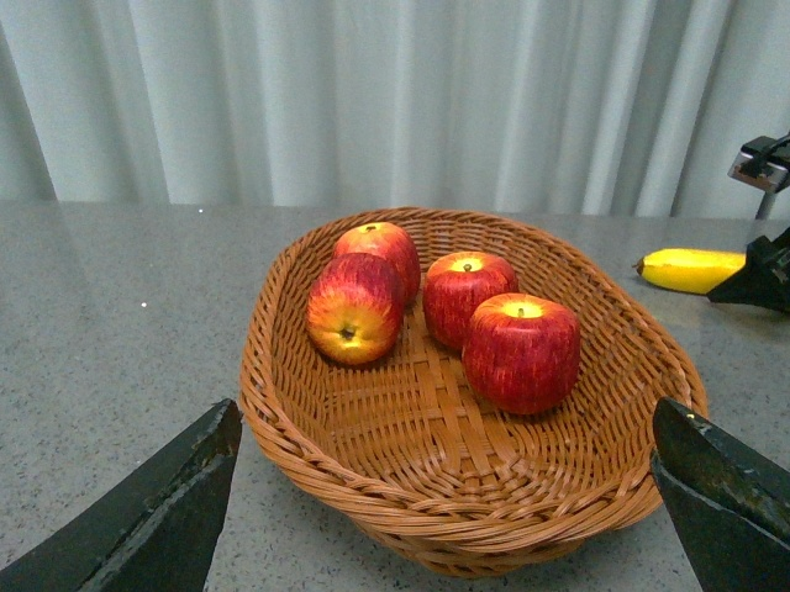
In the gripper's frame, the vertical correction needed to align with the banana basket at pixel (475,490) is 0.14 metres down.
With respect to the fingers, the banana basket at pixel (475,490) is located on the right.
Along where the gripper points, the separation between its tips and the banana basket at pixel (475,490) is 0.09 metres.
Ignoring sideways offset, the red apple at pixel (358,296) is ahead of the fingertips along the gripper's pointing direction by 0.19 metres.
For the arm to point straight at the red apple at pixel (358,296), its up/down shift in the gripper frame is 0.08 metres down.
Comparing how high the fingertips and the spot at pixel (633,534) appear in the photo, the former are higher.
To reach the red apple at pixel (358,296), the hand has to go left.
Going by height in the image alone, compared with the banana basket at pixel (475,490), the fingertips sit higher.
